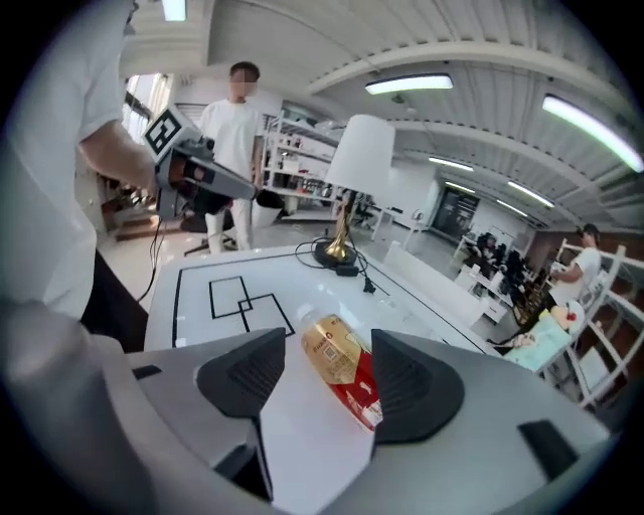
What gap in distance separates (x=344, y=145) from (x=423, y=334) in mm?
484

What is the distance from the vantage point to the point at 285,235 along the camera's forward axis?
2529 millimetres

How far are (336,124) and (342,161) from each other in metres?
3.130

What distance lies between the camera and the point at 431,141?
9.724 feet

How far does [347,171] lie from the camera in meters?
0.303

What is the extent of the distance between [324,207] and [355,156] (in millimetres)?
4086

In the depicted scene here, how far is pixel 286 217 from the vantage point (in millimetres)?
2824

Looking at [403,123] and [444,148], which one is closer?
[403,123]

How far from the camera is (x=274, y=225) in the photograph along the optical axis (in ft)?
9.277

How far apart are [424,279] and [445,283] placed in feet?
0.228

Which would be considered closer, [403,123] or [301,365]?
[301,365]

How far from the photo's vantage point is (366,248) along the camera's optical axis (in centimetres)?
281.8

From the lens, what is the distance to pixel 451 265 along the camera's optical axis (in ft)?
11.083

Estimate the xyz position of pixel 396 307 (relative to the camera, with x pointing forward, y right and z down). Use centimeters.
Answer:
(37.8, 19.3, 13.8)

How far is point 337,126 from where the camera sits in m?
2.411

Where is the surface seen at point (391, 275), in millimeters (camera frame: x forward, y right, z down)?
(521, 240, 67)

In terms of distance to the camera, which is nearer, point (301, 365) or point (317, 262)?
point (301, 365)
